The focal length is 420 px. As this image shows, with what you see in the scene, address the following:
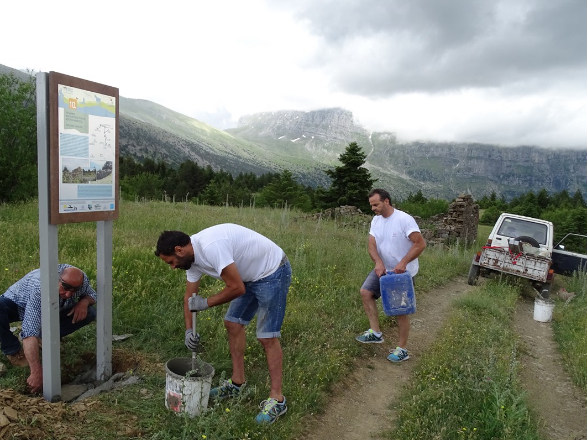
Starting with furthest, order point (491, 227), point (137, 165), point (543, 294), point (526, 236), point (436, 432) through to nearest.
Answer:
1. point (137, 165)
2. point (491, 227)
3. point (526, 236)
4. point (543, 294)
5. point (436, 432)

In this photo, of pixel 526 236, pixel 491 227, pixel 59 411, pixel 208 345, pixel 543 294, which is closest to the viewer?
pixel 59 411

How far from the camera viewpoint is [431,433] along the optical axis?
3.56 m

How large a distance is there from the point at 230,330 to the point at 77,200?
1699mm

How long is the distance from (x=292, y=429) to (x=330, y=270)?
15.4ft

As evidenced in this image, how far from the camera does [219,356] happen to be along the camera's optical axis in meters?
4.40

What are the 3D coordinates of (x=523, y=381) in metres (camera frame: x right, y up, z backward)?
(2.86, -2.02, -5.33)

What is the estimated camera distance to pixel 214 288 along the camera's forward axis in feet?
20.3

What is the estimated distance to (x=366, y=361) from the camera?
5272 mm

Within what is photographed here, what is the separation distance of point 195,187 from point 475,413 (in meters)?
59.4

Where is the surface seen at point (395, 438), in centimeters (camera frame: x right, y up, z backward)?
(89, -191, -366)

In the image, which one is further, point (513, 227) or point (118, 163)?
point (513, 227)

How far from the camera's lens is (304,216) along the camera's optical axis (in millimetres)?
19045

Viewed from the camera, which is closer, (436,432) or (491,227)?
(436,432)

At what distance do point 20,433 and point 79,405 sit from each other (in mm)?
556

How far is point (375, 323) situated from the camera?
18.5ft

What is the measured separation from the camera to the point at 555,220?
5070 centimetres

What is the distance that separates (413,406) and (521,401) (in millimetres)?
1042

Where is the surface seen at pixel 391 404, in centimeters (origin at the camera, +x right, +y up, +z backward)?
(100, -191, -431)

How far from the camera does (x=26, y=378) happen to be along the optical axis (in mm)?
3609

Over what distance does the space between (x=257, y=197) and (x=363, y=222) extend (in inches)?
1167

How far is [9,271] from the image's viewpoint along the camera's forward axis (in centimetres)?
560

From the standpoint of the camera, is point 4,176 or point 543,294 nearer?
point 543,294
